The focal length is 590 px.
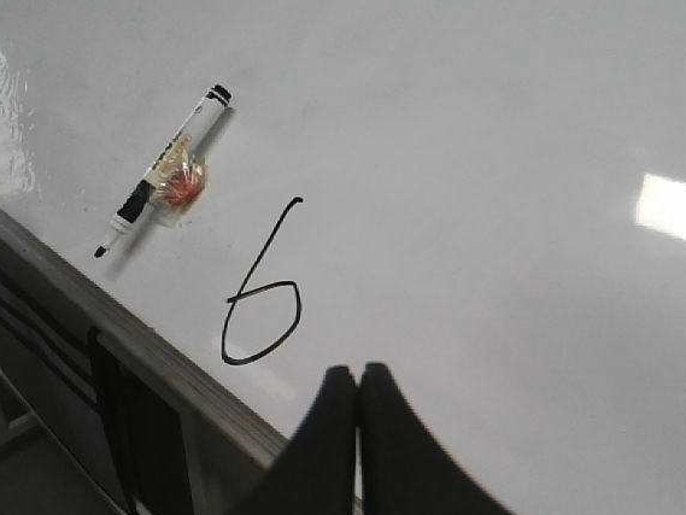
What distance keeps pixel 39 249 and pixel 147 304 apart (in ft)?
0.420

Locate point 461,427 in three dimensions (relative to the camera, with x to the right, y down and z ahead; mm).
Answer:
(55, 80, 277)

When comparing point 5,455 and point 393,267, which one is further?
point 5,455

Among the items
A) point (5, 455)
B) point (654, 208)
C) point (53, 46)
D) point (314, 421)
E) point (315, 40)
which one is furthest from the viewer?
point (5, 455)

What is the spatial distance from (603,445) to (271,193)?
23.5 centimetres

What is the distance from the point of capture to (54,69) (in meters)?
0.550

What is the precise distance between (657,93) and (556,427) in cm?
17.5

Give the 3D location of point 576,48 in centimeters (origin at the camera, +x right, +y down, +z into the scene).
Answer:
(13.1, -11.6, 32.6)

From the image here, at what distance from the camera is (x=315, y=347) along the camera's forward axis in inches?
12.75

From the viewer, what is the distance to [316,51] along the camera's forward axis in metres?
0.414

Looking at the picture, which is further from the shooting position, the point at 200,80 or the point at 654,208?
the point at 200,80

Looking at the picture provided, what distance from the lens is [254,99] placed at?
0.422 metres

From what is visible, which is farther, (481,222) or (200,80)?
(200,80)

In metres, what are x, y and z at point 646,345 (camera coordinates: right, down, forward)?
(0.133, 0.038, 0.257)

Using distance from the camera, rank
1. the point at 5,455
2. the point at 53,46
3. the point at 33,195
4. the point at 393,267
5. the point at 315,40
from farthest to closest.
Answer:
1. the point at 5,455
2. the point at 53,46
3. the point at 33,195
4. the point at 315,40
5. the point at 393,267

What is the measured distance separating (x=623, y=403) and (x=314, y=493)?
0.730 feet

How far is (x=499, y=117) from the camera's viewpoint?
13.00 inches

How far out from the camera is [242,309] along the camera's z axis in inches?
13.93

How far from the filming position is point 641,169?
28.7cm

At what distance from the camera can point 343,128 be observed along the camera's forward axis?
0.375 m

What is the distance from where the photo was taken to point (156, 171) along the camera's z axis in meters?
0.407

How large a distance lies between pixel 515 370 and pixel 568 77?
0.540ft

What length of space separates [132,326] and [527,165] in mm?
260
